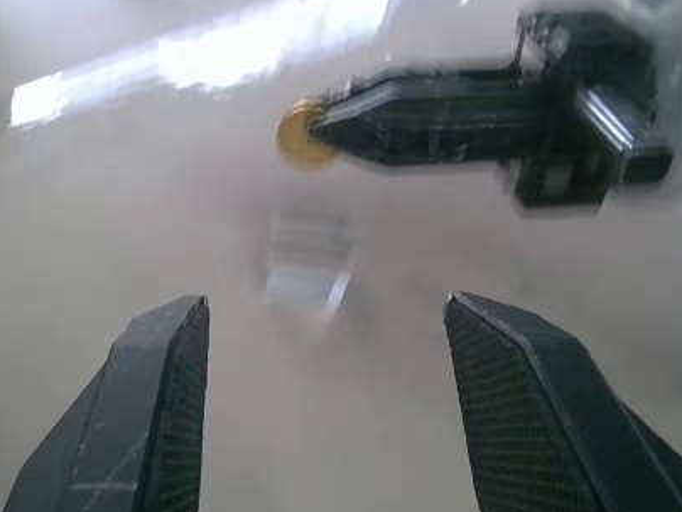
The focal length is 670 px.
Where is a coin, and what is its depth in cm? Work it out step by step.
Location: (304, 132)
Edges: (294, 103), (312, 168)
Apparent size = √((312 - 294)² + (168 - 103)²) = 67 px
Real size ≈ 2.2 cm
Distance from the camera = focal length · real size / apparent size = 670 · 2.2 / 67 = 22.0 cm
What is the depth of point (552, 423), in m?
0.067
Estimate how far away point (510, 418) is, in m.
0.076
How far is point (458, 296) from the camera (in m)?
0.104
